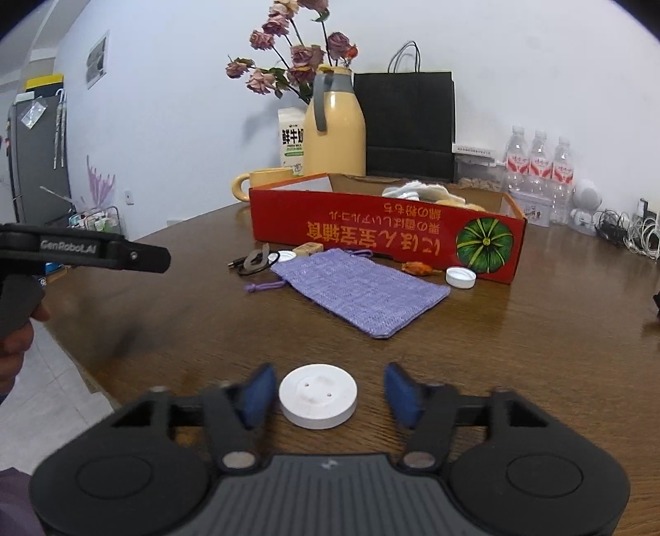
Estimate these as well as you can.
Locate the small green striped pumpkin first; is the white round lid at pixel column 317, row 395 on its left or right side in the image? Left.
width of the white round lid less than 0.05 meters? Yes.
Going by the image alone, is the red cardboard box at pixel column 335, row 211 on the right or the left of the small green striped pumpkin? Left.
